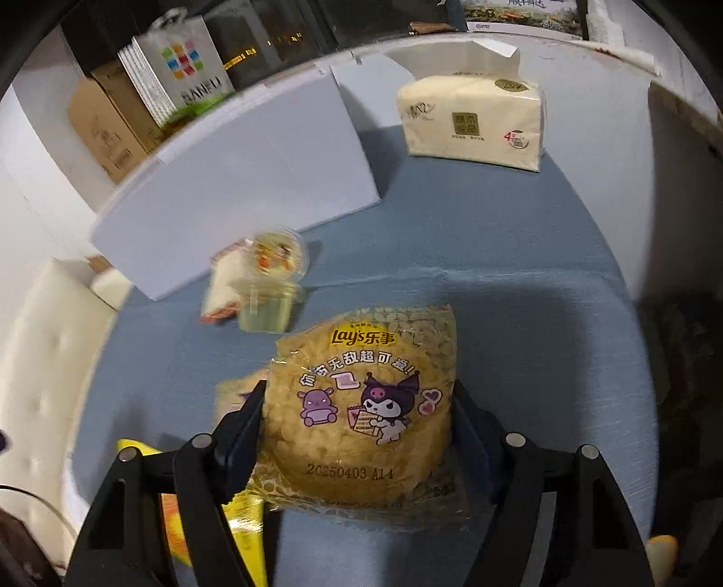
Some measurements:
> The spot at pixel [429, 221]: more than 0.4 meters from the lens or not?
nope
> If I'm looking through this camera, how far away is the spot at pixel [248, 257] in metres? Number only.
0.179
> If I'm looking through this camera, how far away is the spot at pixel [134, 267] in metres? Number only.
0.220
> Does the spot at pixel [198, 279] or the spot at pixel [215, 156] sit farther from the camera?
spot at pixel [198, 279]
> Estimate the camera's range to the spot at pixel [233, 151]. Answer in metres. Number only.
0.161
> Give me the depth of the spot at pixel [204, 430]. Answer in metres. Number only.
0.151
